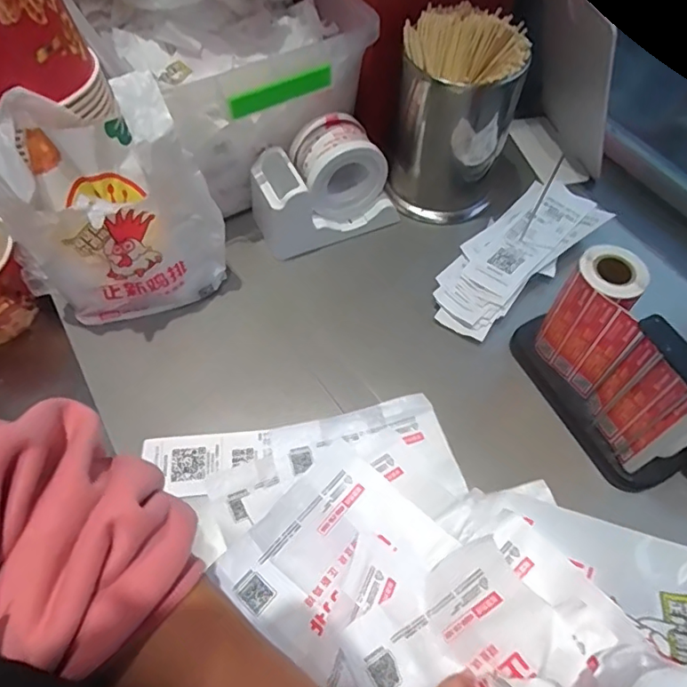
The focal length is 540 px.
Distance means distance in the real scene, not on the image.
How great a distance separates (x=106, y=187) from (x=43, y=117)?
7.5 cm

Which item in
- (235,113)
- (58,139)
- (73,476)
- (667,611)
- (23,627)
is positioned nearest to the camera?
(23,627)

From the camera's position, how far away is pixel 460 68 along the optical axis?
22.21 inches

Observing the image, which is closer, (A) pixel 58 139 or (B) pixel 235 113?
(A) pixel 58 139

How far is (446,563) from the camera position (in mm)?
364

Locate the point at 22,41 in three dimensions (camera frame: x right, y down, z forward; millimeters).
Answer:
(-248, -233, 419)

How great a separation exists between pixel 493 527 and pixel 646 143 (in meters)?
0.575

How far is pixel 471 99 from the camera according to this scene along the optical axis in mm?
541

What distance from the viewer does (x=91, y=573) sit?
0.711ft

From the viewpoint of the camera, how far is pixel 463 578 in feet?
1.143

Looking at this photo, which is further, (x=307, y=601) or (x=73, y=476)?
(x=307, y=601)

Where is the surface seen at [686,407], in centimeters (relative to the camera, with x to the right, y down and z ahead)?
(23.8, 4.4, 37.7)

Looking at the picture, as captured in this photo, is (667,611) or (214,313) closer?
(667,611)

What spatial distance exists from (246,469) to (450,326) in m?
0.245

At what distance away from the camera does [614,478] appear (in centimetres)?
47.2

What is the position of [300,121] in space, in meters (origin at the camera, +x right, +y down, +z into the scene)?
(-0.045, -0.231, 0.566)

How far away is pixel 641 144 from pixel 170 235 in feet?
1.882

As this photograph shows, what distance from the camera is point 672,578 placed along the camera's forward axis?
1.108 ft

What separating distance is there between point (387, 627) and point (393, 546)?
6.4cm

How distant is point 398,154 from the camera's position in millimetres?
617

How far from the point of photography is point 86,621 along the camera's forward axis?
0.708ft

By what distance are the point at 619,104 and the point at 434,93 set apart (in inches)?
11.68

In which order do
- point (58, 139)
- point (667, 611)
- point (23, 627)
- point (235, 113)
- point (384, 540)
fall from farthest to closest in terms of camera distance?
point (235, 113) > point (58, 139) > point (384, 540) > point (667, 611) > point (23, 627)
